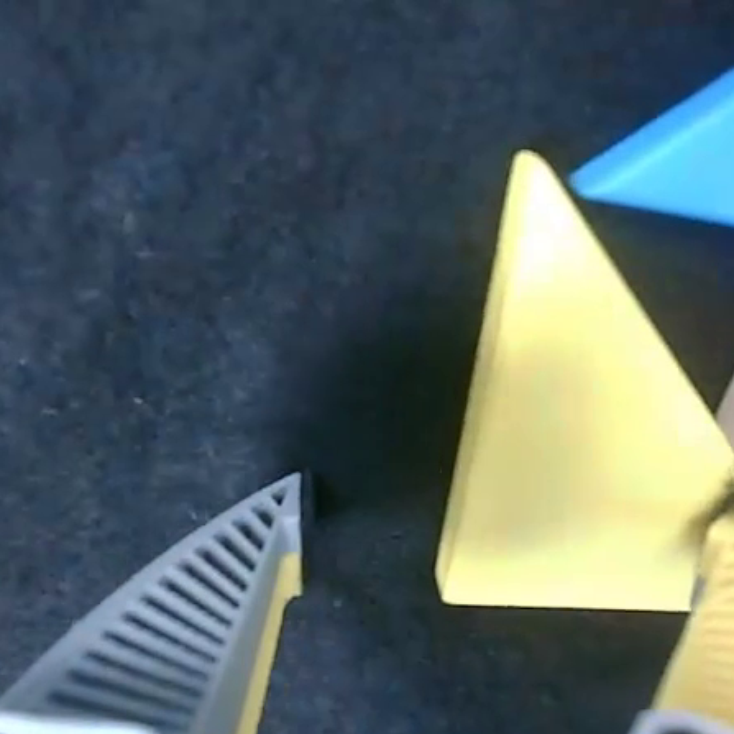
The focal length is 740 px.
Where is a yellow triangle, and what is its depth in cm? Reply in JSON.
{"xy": [598, 460], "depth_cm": 11.4}
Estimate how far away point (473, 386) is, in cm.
11.1
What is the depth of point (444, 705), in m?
0.148
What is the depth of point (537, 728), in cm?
15.2
